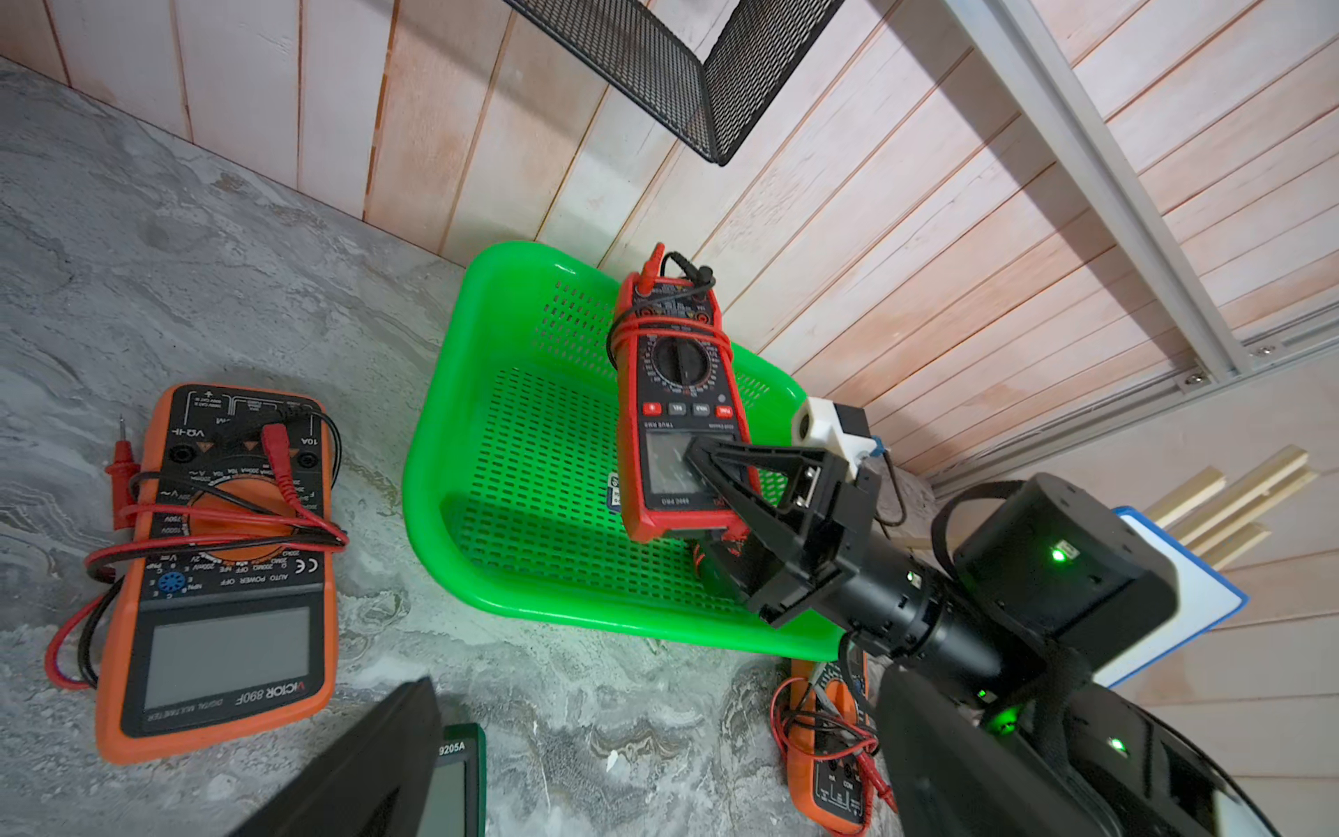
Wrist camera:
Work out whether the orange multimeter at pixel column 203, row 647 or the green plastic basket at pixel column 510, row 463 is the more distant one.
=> green plastic basket
